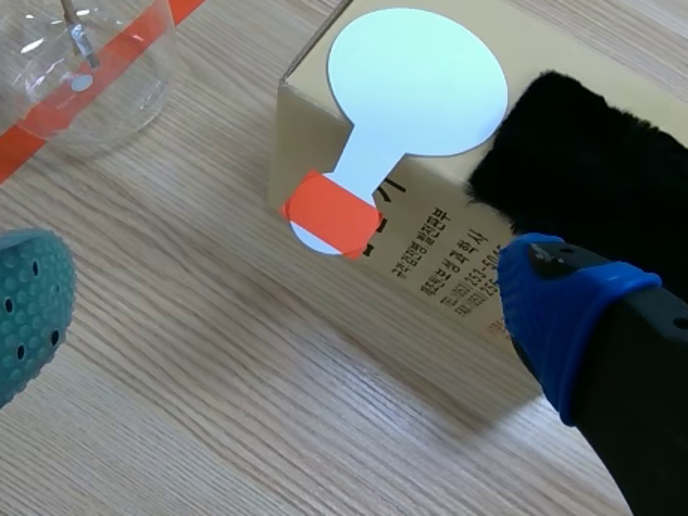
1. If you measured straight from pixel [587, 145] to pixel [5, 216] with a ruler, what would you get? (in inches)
Approx. 10.5 inches.
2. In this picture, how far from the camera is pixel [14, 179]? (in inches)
Approx. 11.5 inches.
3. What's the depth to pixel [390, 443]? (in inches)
Approx. 10.7 inches.
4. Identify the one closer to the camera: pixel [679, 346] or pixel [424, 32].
Pixel [679, 346].
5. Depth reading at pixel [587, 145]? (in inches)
Approx. 8.5 inches.
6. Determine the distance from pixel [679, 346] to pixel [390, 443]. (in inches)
Approx. 8.4 inches.
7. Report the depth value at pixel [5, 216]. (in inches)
Approx. 11.1 inches.
